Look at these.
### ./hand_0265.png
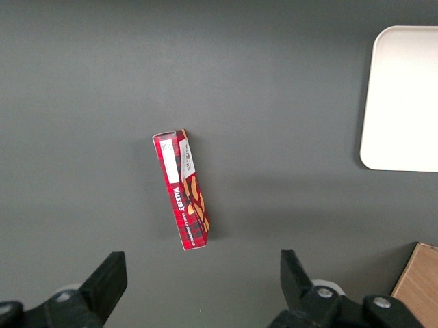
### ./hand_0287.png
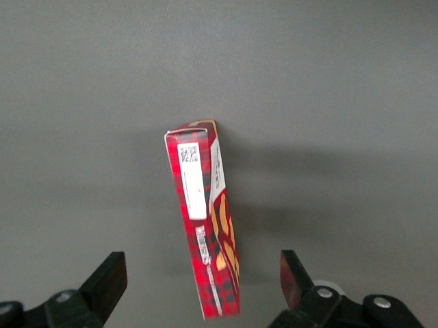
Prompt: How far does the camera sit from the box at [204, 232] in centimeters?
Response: 26.6 centimeters.

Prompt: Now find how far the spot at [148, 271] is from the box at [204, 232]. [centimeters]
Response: 18.3 centimeters.

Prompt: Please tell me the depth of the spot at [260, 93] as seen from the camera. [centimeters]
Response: 31.9 centimeters.

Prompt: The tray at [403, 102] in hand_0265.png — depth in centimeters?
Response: 50.6 centimeters.

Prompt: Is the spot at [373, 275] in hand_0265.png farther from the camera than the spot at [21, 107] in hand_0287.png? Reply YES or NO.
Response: YES.

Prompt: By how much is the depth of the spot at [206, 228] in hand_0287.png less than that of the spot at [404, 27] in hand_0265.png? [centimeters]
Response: 21.6 centimeters.

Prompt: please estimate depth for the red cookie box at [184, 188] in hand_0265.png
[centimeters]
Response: 47.1 centimeters.

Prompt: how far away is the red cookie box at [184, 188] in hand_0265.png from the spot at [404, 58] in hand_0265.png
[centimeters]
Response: 47.3 centimeters.

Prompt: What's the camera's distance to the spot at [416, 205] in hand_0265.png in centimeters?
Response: 54.2 centimeters.

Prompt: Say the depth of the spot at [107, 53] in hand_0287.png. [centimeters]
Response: 31.8 centimeters.

